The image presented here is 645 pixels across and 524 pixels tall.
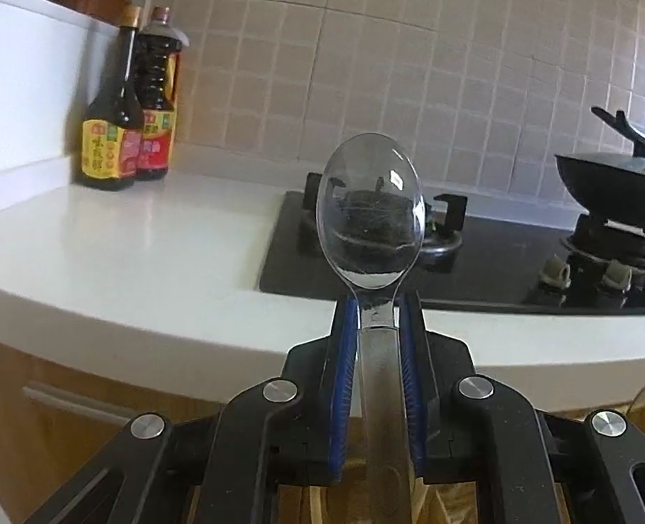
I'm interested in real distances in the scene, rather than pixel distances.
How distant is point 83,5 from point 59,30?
0.405ft

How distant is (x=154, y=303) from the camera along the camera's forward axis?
30.3 centimetres

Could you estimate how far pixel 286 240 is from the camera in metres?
0.477

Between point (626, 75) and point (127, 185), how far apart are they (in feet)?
3.519

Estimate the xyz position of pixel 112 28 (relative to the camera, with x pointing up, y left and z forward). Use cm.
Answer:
(36.3, 36.2, 57.1)

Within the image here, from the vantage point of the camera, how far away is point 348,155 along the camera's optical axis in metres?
0.129

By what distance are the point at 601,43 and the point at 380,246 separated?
990mm

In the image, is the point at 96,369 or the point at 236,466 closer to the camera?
the point at 236,466

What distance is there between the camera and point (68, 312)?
0.264 m

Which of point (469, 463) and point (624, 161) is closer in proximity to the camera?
point (469, 463)

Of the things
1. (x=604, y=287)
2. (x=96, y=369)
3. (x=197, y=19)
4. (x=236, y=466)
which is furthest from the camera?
(x=197, y=19)

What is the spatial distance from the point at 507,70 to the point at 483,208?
0.979 ft

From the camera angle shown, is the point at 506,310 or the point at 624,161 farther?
the point at 624,161

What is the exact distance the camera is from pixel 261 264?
0.414 meters

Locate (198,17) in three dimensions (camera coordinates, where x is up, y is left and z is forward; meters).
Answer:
(0.459, 0.257, 0.714)

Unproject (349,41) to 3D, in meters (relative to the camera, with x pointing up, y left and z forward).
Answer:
(0.416, -0.043, 0.741)

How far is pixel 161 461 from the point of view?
0.210ft

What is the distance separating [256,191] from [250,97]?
19.6 centimetres

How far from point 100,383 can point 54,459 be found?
0.498 feet

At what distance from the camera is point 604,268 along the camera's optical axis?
0.528 m

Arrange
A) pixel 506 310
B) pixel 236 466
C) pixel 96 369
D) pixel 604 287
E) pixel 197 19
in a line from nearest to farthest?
pixel 236 466 → pixel 96 369 → pixel 506 310 → pixel 604 287 → pixel 197 19

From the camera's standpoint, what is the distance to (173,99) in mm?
674

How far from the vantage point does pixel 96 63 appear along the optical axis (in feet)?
1.872
